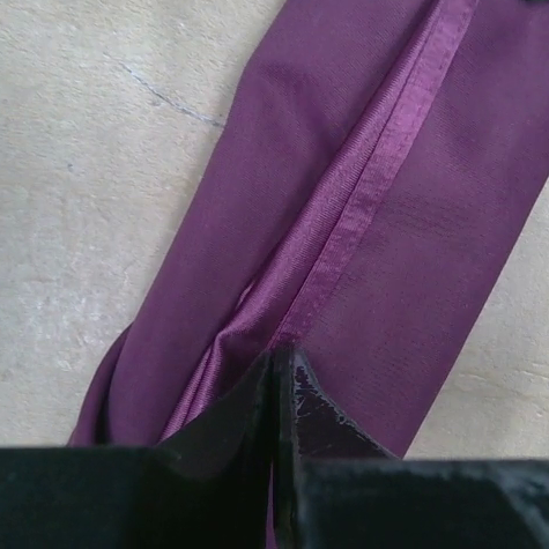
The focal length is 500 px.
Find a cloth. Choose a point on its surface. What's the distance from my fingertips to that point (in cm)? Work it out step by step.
Where the fingertips would meet: at (283, 360), depth ≈ 14.8 cm
Cloth: at (412, 97), depth ≈ 14.8 cm
Forward = object depth - fingertip depth = 14.8 - 14.8 = 0.0 cm
Right of the fingertips ≈ 3.8 cm
Down from the fingertips ≈ -7.8 cm
Distance = √(forward² + right² + down²) = √(0.0² + 3.8² + (-7.8)²) = 8.7 cm
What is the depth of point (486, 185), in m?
0.16
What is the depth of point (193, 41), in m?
0.14
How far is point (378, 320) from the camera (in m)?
0.16
